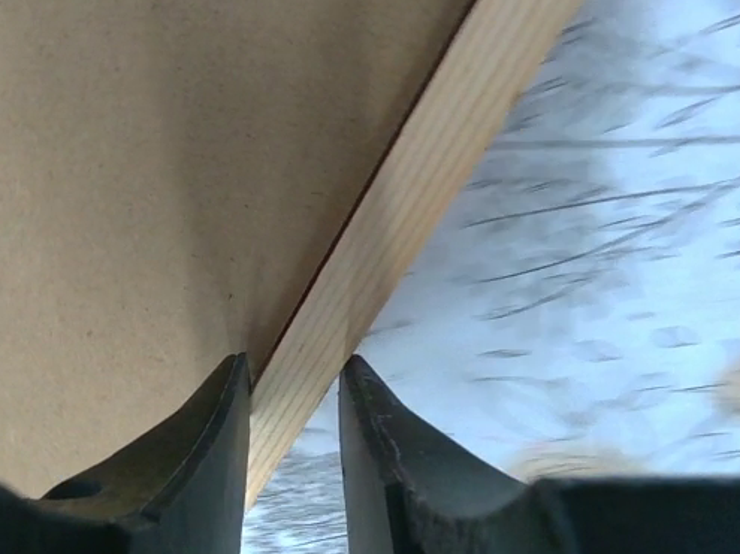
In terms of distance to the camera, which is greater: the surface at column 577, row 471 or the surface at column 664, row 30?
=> surface at column 577, row 471
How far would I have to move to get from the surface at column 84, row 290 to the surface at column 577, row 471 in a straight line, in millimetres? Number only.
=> 128
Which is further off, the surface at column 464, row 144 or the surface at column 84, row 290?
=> surface at column 84, row 290
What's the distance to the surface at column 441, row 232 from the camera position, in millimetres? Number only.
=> 141
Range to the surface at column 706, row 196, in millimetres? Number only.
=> 129
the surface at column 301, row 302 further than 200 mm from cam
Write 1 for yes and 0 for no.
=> 0
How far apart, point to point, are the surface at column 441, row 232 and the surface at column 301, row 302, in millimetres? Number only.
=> 35
